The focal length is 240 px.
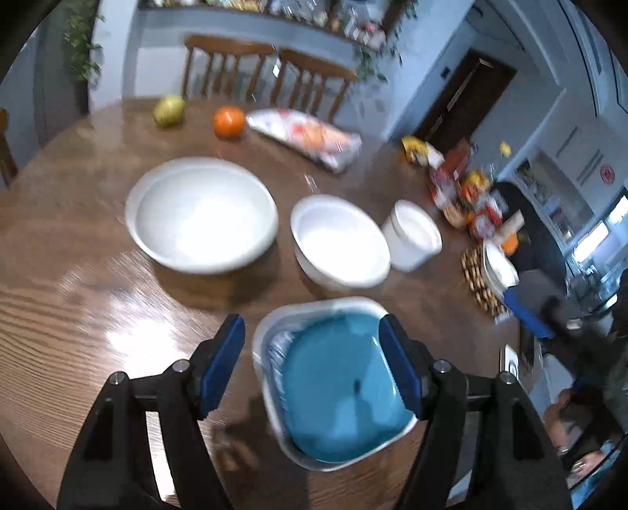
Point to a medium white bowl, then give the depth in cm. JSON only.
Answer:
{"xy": [340, 241], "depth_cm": 30.3}

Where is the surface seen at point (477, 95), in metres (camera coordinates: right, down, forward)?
(2.170, -2.156, 2.107)

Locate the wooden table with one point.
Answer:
(78, 251)

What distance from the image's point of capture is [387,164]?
0.559 meters

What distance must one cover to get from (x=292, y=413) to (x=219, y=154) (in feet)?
1.189

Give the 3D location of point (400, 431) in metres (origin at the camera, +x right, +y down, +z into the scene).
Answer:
(0.076, 0.155, 0.163)

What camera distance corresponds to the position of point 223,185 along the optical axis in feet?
0.794

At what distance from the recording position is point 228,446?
134 millimetres

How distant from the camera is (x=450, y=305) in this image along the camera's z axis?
33.2 centimetres

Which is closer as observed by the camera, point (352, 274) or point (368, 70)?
point (352, 274)

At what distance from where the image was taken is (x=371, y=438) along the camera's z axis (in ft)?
0.521

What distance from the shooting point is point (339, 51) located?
0.967m

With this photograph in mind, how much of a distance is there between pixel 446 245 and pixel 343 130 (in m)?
0.409

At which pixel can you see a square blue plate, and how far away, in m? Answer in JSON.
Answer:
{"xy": [341, 388], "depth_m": 0.183}

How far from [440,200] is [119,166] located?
25.21 inches

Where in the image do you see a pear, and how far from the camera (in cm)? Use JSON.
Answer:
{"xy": [168, 110], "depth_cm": 30.7}

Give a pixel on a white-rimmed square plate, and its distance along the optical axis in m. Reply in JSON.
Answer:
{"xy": [261, 334], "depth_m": 0.185}

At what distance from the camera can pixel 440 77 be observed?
2.298 metres

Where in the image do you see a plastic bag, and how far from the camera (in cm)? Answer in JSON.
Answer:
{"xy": [310, 137], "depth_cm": 38.8}

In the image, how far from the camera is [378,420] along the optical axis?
17.3cm

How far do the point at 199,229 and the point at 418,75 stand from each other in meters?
1.649

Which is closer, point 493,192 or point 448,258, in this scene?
point 448,258

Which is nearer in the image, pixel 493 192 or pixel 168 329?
pixel 168 329
